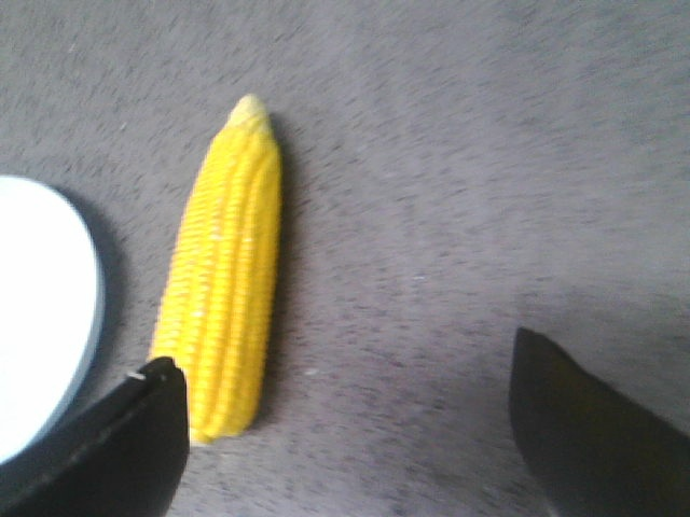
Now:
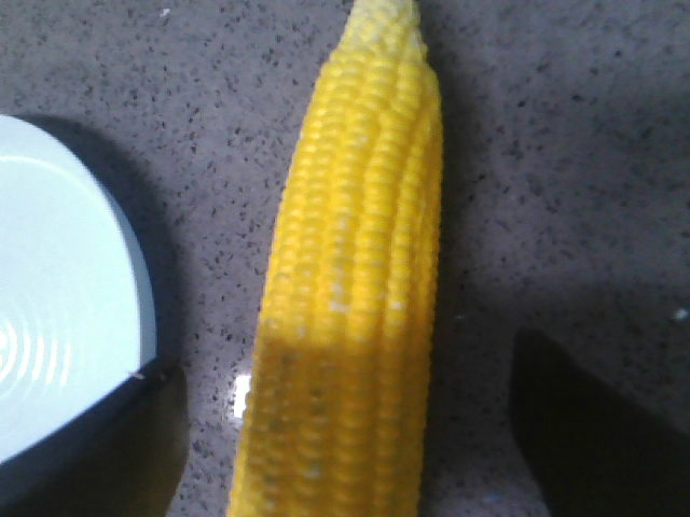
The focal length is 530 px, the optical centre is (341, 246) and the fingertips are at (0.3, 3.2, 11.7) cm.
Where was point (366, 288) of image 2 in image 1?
[231, 229]
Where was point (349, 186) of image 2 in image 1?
[224, 184]
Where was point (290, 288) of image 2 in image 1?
[190, 233]
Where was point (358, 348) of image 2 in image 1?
[226, 256]
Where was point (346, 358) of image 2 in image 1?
[219, 260]
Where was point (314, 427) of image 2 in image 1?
[200, 291]
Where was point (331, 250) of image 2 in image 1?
[213, 212]
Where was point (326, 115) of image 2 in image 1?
[212, 156]
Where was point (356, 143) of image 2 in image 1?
[228, 166]
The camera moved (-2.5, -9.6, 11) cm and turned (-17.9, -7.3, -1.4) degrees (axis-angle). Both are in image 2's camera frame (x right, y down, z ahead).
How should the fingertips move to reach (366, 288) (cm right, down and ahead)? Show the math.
In image 1: (231, 229)
Lens distortion: small
With the camera's turn undone = (231, 229) rotated by (17.9, 7.3, 1.4) degrees = (298, 56)
Parallax in y = 56 - 288 = -232 px
Pixels from centre = 56 - 246 = -190 px
Depth = (focal length × move down - pixels from centre × move ahead) / parallax = (530 × (-9.6) - (-190) × 11) / (-232) = (-5088 - (-2090)) / (-232) = -2998 / (-232) = 12.9 cm
Right of the camera = (x - centre x) × depth / focal length = (366 - 341) × 12.9 / 530 = 0.6 cm
Down from the camera = (y - centre y) × depth / focal length = (288 - 246) × 12.9 / 530 = 1.0 cm
From the fingertips = (right, down, depth) - fingertips = (0.6, 1.0, 12.9) - (0.3, 3.2, 11.7) = (0.3, -2.2, 1.2) cm
Would closing now pinch that exact spot? no
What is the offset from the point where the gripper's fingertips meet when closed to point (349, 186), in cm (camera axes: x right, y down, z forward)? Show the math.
In image 1: (224, 184)
Lens distortion: small
With the camera's turn undone = (224, 184) rotated by (17.9, 7.3, 1.4) degrees = (290, 4)
Parallax in y = 4 - 186 = -182 px
Pixels from centre = 4 - 246 = -242 px
Depth = (focal length × move down - pixels from centre × move ahead) / parallax = (530 × (-9.6) - (-242) × 11) / (-182) = (-5088 - (-2662)) / (-182) = -2426 / (-182) = 13.3 cm
Right of the camera = (x - centre x) × depth / focal length = (349 - 341) × 13.3 / 530 = 0.2 cm
Down from the camera = (y - centre y) × depth / focal length = (186 - 246) × 13.3 / 530 = -1.5 cm
From the fingertips = (right, down, depth) - fingertips = (0.2, -1.5, 13.3) - (0.3, 3.2, 11.7) = (-0.1, -4.7, 1.6) cm
Would closing now pinch that exact spot? no
